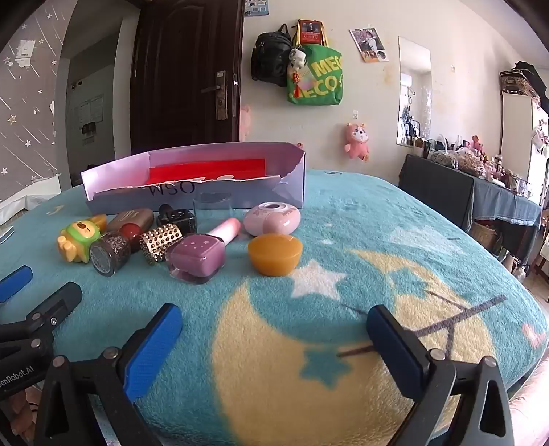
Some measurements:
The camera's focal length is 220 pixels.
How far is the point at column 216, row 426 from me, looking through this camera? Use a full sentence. Relative to the camera, the point at column 216, row 426 sits at a depth of 5.4 cm.
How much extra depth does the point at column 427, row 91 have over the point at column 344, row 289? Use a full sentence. The depth of the point at column 427, row 91 minus the depth of the point at column 344, row 289 comes out to 100.8 cm.
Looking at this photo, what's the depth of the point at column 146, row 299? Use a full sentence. The point at column 146, row 299 has a depth from the camera of 11.6 cm.
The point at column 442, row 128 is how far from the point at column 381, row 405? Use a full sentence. The point at column 442, row 128 lies at a distance from the point at column 381, row 405 of about 190.5 cm.
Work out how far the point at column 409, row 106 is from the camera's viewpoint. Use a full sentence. From the lens, the point at column 409, row 106 is about 120.4 cm away.
